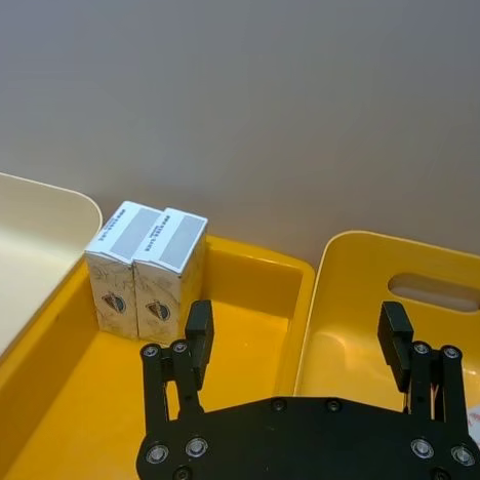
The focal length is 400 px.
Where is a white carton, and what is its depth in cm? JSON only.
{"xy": [110, 251], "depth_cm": 27.9}
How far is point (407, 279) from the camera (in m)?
0.329
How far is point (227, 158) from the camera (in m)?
0.302
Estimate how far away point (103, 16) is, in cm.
25.5
